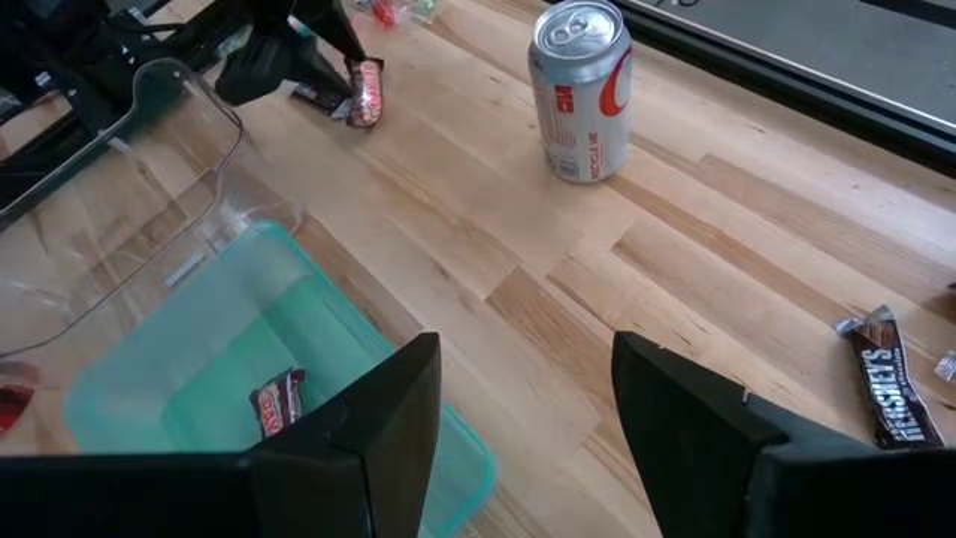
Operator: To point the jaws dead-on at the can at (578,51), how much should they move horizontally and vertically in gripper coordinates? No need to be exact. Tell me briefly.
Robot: You'd move 43 mm to the right and 76 mm up.
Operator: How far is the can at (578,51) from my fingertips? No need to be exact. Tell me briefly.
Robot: Looks like 235 mm.
